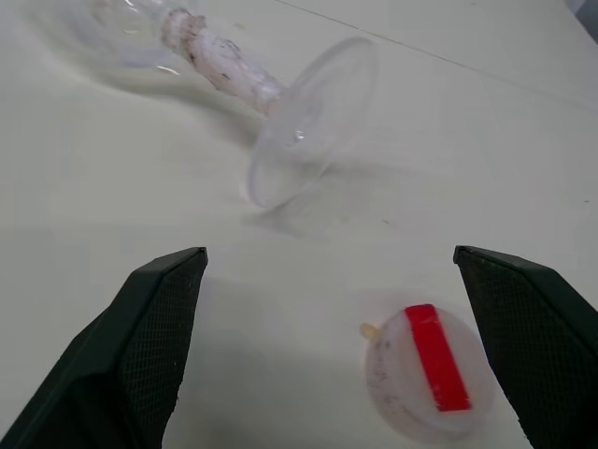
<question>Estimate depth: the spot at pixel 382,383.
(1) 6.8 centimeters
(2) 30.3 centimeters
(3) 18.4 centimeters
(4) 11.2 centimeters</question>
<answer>(4)</answer>
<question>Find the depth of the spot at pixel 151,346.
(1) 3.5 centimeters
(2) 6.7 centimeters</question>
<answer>(2)</answer>
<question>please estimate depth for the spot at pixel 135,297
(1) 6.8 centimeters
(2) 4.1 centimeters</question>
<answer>(1)</answer>
